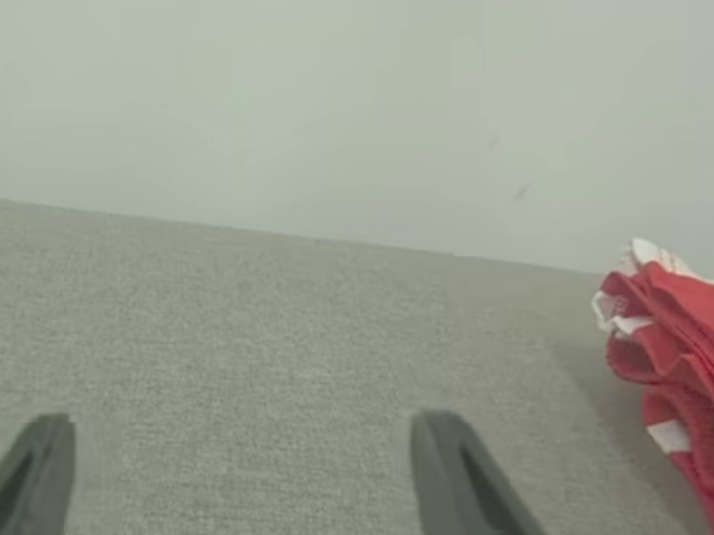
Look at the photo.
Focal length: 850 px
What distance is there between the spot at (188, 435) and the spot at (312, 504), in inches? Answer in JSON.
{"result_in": 2.0}
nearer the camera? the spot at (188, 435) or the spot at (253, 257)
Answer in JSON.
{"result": "spot at (188, 435)"}
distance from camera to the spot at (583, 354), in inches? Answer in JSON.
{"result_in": 15.7}
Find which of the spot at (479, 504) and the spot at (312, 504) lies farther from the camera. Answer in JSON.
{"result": "spot at (312, 504)"}
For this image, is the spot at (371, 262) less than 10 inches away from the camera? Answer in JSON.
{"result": false}
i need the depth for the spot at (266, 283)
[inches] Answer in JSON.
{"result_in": 16.1}
